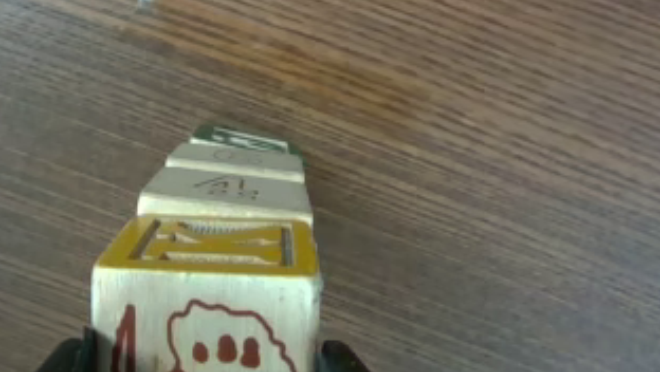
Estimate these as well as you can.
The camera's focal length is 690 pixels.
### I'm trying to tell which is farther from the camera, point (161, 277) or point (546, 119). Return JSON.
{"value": "point (546, 119)"}

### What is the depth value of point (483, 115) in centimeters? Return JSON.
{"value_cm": 21.1}

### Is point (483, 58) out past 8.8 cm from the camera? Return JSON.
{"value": true}

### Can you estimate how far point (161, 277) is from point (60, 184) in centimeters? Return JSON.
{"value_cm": 13.0}

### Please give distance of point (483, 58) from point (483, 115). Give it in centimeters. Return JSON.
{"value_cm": 1.7}

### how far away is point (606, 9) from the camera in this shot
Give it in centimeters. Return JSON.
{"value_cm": 20.8}

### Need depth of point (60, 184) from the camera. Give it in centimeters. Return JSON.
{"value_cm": 20.3}

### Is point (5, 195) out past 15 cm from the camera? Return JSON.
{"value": true}

